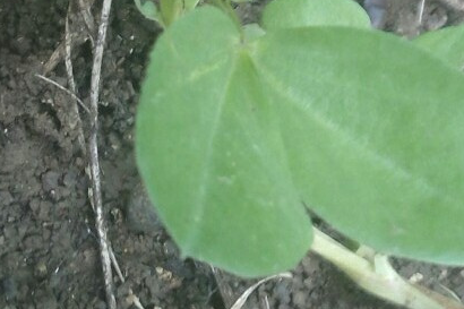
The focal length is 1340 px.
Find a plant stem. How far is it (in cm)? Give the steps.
Location: (383, 277)
Edge pixels: (312, 241), (461, 307)
Span in the image = sqrt((461 - 312)^2 + (307 - 241)^2) = 163 px
True span ≈ 2.2 cm
Distance from the camera = focal length * true span / span in the image = 1340 * 2.2 / 163 = 18.1 cm
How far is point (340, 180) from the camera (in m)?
0.152
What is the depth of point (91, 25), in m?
0.185
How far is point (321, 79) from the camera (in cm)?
15.6
